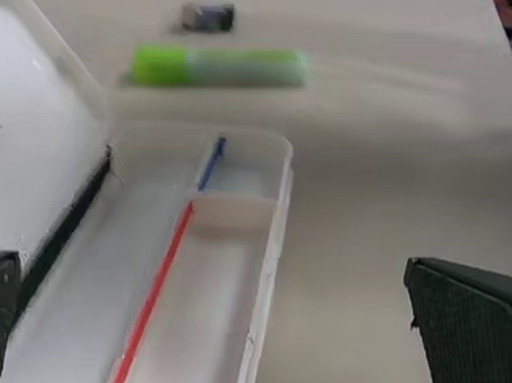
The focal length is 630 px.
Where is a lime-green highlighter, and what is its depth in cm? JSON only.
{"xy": [219, 66], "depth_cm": 38.3}
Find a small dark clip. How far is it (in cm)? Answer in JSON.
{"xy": [208, 16], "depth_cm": 46.1}
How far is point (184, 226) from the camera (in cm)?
26.5
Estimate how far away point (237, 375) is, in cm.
20.4
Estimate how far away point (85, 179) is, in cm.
28.8
